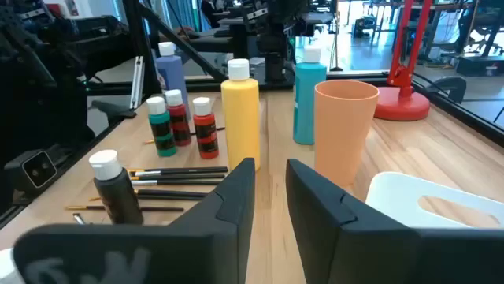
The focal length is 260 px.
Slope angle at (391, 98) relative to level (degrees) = 1 degree
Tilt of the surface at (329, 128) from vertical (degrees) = 7 degrees
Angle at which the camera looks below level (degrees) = 30 degrees
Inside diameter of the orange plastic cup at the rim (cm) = 7 cm
